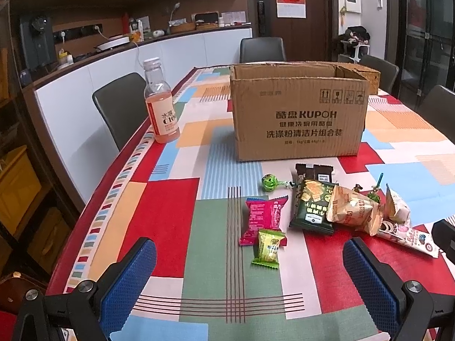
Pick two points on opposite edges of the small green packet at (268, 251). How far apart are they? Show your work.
Real size ≈ 4.3 cm
Edge pixels: (265, 266), (273, 230)
Apparent size = √((273 − 265)² + (266 − 230)²) = 37 px
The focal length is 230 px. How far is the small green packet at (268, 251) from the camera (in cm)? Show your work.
Distance from the camera = focal length × real size / apparent size = 230 × 4.3 / 37 = 26.7 cm
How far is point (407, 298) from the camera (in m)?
0.057
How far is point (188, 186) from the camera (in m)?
0.366
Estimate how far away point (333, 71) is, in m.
0.436
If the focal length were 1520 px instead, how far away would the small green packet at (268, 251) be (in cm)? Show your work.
Distance from the camera = focal length × real size / apparent size = 1520 × 4.3 / 37 = 176.6 cm
